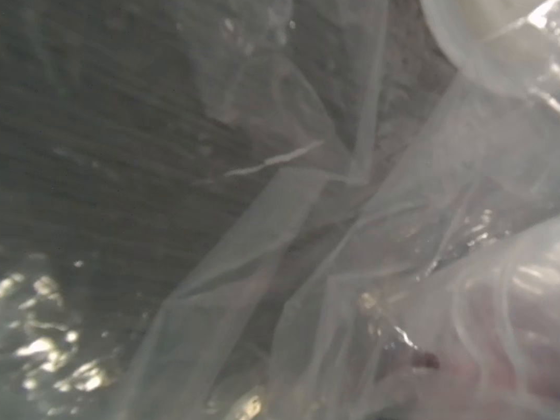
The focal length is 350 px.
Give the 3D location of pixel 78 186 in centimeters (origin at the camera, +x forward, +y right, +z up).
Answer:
(7.5, -3.5, 0.4)

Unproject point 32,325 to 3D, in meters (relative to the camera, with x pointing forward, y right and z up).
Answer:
(0.080, -0.045, -0.021)

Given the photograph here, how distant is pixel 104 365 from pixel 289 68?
0.072 meters

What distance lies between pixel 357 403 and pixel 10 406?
2.80 inches

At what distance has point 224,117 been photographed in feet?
0.251

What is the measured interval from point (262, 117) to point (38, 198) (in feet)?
0.136

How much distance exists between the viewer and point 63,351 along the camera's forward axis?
83mm

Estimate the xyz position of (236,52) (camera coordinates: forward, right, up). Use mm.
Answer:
(73, -7, 28)

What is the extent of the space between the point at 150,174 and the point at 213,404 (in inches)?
2.29

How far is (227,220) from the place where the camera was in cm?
8.4

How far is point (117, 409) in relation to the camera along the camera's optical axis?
3.48 inches

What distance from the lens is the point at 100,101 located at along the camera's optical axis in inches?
2.82

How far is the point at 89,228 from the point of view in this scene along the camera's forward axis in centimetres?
7.7

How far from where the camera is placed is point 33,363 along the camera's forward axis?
0.268 ft

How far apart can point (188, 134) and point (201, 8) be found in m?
0.021

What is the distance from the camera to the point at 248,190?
82mm

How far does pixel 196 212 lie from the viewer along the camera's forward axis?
82 mm
